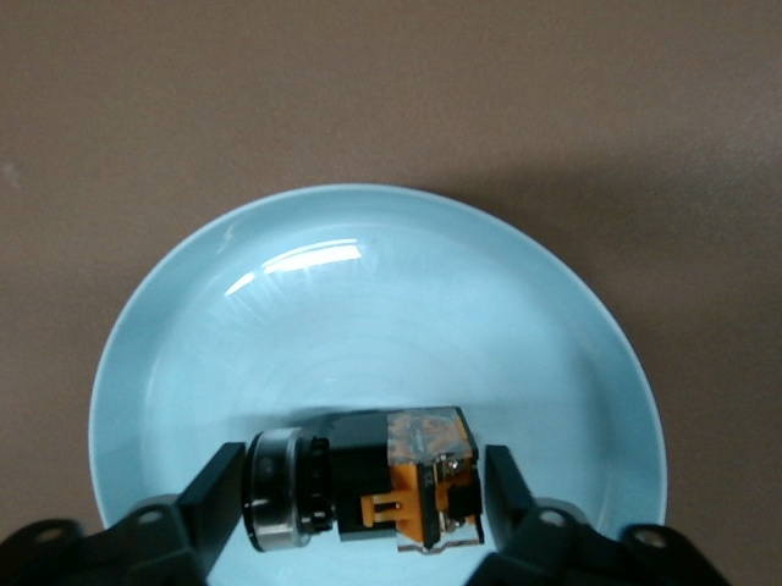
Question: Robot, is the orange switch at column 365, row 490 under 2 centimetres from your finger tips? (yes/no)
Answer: No.

